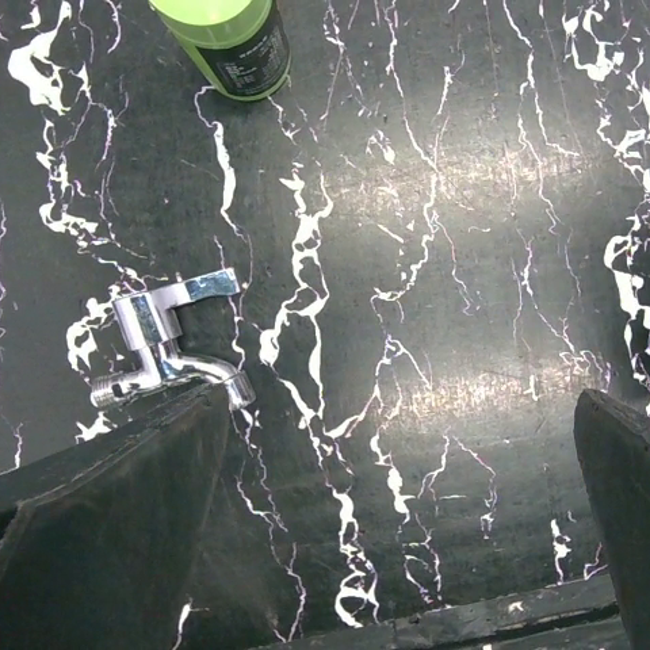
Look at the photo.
### Check the distance from my fingertips to the chrome tap. I need it in millimetres.
213 millimetres.

### Estimate how much forward motion is left before the fingertips draw level with the green bottle. I need it in millimetres.
157 millimetres.

### Right or left: which way to slide the gripper toward the green bottle?
Left.

